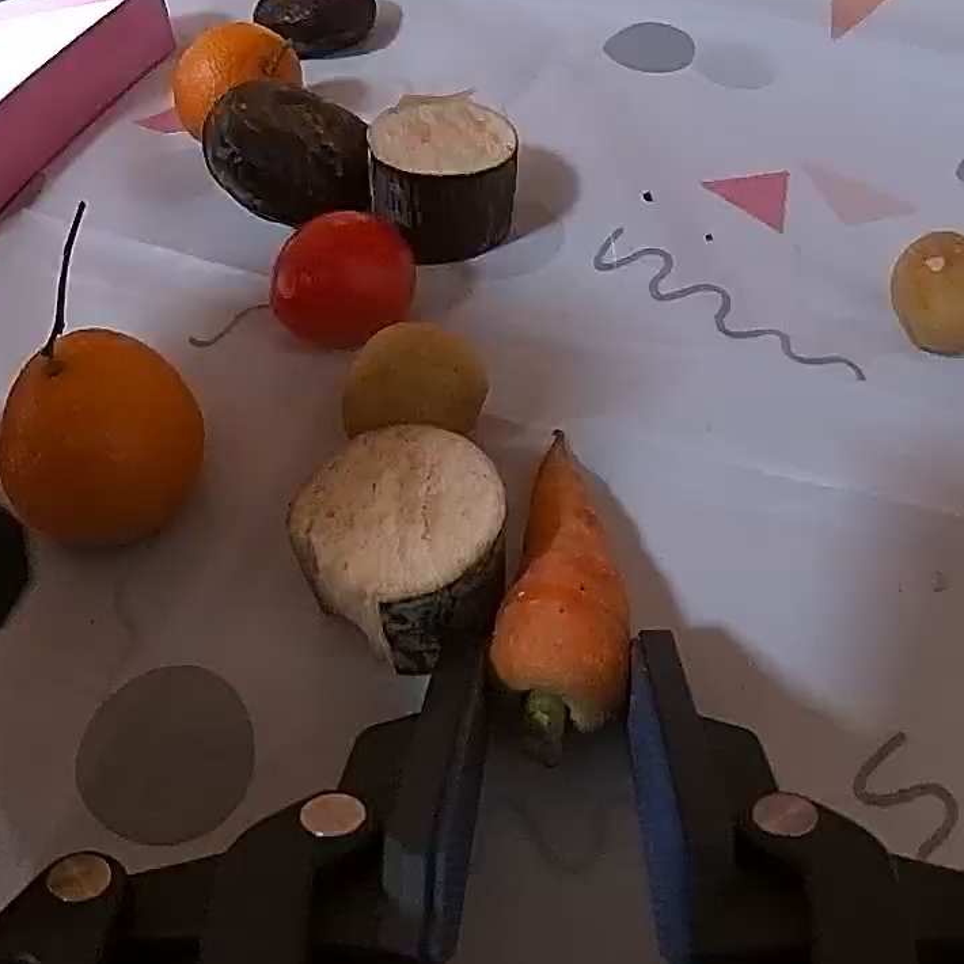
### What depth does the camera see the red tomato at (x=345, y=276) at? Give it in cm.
Around 16.4 cm.

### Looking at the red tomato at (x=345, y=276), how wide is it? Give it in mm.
Around 31 mm.

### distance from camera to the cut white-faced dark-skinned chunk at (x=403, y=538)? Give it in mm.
Around 119 mm.

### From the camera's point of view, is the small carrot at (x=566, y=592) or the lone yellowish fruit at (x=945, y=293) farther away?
The lone yellowish fruit.

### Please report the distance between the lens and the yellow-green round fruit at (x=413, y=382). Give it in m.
Around 0.144 m.

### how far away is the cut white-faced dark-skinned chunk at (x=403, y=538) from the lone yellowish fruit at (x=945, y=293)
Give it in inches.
Around 4.8 in.

